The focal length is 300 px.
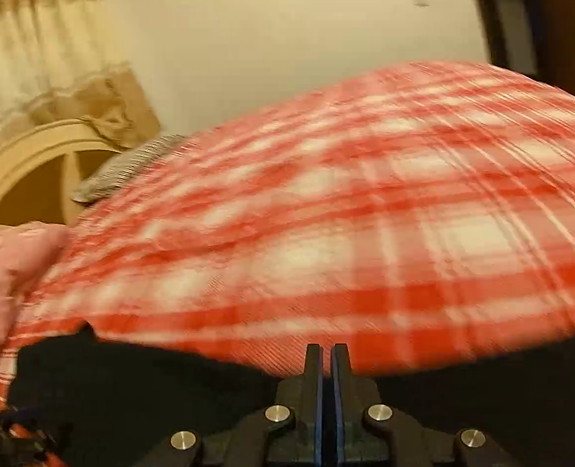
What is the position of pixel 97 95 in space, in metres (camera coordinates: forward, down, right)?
(1.415, -0.850, -1.140)

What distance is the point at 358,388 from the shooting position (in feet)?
0.281

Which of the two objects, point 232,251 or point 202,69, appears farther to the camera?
point 202,69

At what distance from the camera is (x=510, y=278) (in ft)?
0.576

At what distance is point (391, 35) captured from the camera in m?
1.724

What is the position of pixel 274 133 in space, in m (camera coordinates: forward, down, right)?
(0.804, -0.276, -0.041)

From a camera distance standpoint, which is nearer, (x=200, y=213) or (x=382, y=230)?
(x=382, y=230)

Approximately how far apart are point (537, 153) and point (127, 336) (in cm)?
56.4

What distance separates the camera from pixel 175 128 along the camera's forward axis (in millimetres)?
2042

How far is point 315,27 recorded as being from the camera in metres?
1.758

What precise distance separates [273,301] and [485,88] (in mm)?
757

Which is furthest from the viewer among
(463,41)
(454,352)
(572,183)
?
(463,41)

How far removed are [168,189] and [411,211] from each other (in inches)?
25.04

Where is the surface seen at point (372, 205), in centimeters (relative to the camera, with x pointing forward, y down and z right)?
(31.9, -3.2, 9.1)

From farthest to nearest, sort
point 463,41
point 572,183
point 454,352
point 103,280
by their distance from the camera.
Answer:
point 463,41 → point 103,280 → point 572,183 → point 454,352

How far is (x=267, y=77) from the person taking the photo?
193.4cm

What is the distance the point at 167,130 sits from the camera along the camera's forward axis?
6.538 feet

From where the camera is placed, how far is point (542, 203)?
8.62 inches

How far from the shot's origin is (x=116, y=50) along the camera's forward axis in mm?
1496

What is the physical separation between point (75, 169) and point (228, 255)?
4.633ft

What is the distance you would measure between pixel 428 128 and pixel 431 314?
0.385 meters

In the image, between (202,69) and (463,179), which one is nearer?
(463,179)

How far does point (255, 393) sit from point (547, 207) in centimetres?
30.3
